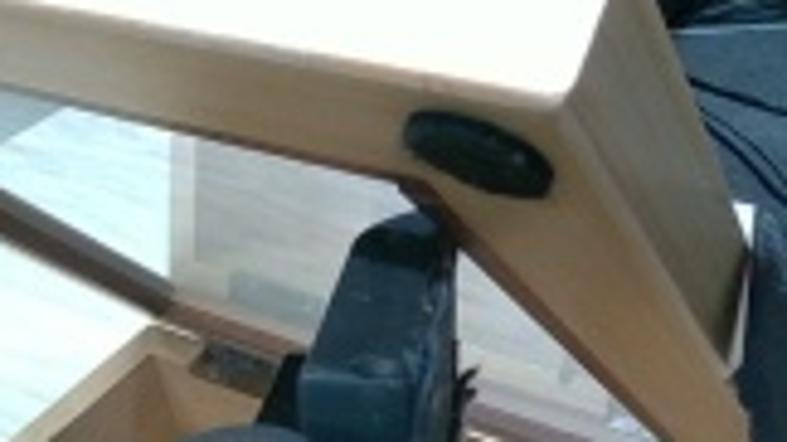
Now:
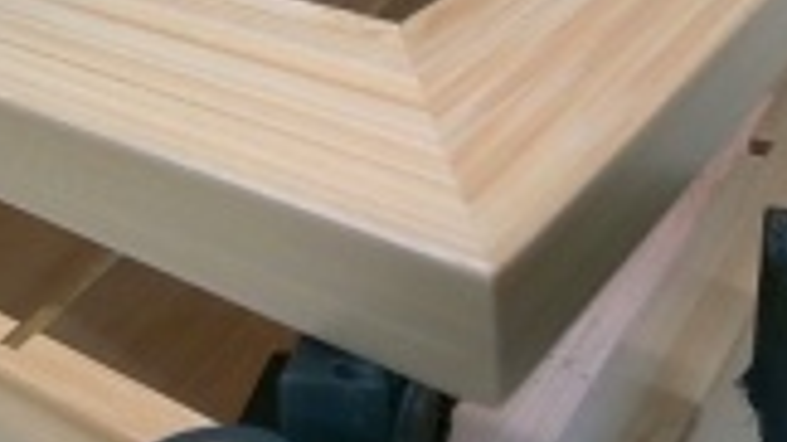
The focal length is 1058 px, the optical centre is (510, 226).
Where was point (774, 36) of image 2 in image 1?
out of view
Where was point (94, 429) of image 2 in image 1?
out of view
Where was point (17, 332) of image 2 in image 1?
out of view
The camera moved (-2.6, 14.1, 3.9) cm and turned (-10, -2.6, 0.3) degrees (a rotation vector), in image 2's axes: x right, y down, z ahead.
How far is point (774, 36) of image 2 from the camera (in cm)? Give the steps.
Same point in image 1: out of view, so can't triangulate
Depth by eye ≈ 9.9 cm
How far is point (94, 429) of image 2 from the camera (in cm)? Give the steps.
Same point in image 1: out of view, so can't triangulate
Depth by eye ≈ 10.7 cm
